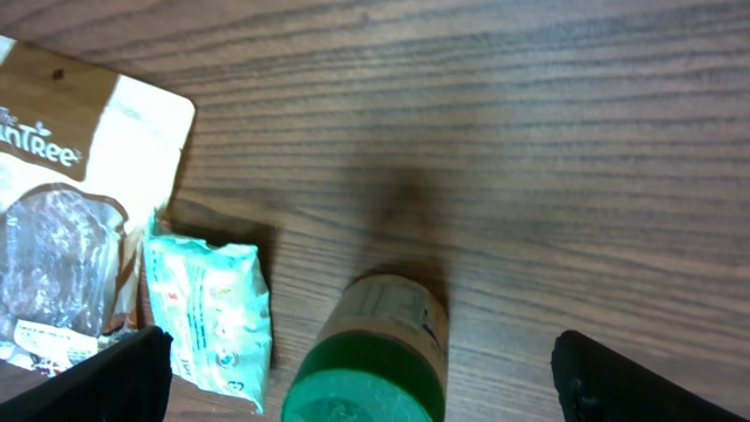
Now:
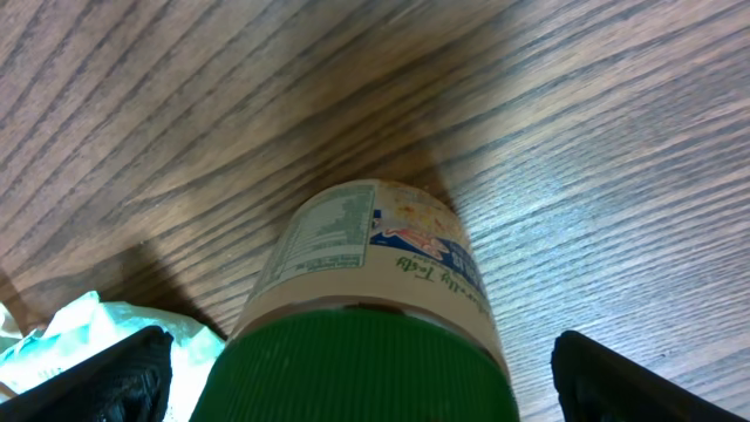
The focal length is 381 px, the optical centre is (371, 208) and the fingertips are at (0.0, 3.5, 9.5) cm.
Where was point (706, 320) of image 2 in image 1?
out of view
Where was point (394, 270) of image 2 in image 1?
[429, 346]
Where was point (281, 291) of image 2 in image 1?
[380, 325]
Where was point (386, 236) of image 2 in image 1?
[428, 328]
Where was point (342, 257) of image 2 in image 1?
[410, 326]
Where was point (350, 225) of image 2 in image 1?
[415, 311]
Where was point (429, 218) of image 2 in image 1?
[443, 327]
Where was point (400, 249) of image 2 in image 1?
[432, 337]
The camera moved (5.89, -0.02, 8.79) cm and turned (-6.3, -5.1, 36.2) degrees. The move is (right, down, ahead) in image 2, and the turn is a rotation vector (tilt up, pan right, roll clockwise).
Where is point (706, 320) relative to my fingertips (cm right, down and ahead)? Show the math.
Match in image 1: out of view, so can't triangulate
Estimated depth ~ 14.3 cm
Right of the camera = (x - centre x) * depth / focal length = (706 - 371) * 14.3 / 381 = 12.6 cm
Down from the camera = (y - centre y) * depth / focal length = (320 - 208) * 14.3 / 381 = 4.2 cm
From the fingertips = (right, down, depth) - fingertips = (12.6, 4.2, 14.3) - (0.0, 3.5, 9.5) = (12.6, 0.7, 4.8) cm
Would the fingertips close on that exact spot? no
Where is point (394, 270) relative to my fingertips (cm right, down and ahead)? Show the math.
Match in image 1: (429, 346)
Lens distortion: small
Without the rotation = (429, 346) rotated by (6.3, 5.1, -36.2) degrees = (518, 235)
Disparity in x = 518 - 394 = 124 px
Pixels from centre = 518 - 371 = 147 px
Depth = (focal length * move right - pixels from centre * move ahead) / disparity = (381 * 5.89 - 147 * 8.79) / 124 = (2244.09 - 1292.13) / 124 = 951.96 / 124 = 7.7 cm
Right of the camera = (x - centre x) * depth / focal length = (394 - 371) * 7.7 / 381 = 0.5 cm
Down from the camera = (y - centre y) * depth / focal length = (270 - 208) * 7.7 / 381 = 1.3 cm
From the fingertips = (right, down, depth) - fingertips = (0.5, 1.3, 7.7) - (0.0, 3.5, 9.5) = (0.5, -2.2, -1.8) cm
Would the fingertips close on that exact spot? no
